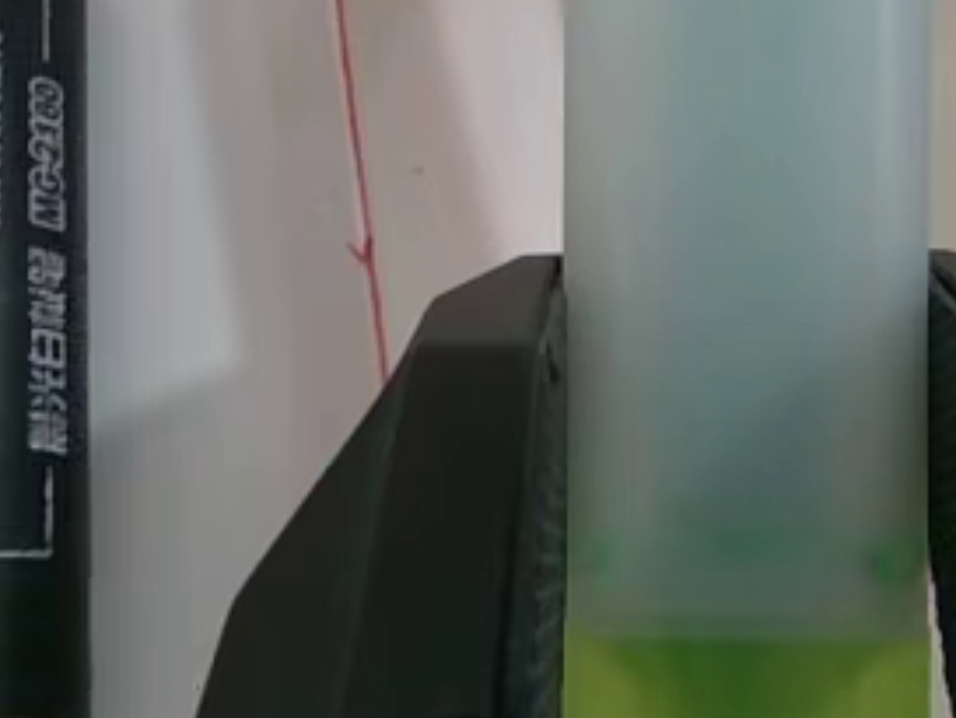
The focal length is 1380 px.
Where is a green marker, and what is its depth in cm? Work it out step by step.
Location: (744, 218)
Endpoints: (565, 253), (925, 258)
Apparent span = √((925 - 565)² + (258 - 253)²) = 360 px
True span ≈ 2.4 cm
Distance from the camera = focal length · true span / apparent span = 1380 · 2.4 / 360 = 9.2 cm
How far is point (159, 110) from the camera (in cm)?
15.5
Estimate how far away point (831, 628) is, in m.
0.087
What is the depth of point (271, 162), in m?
0.153
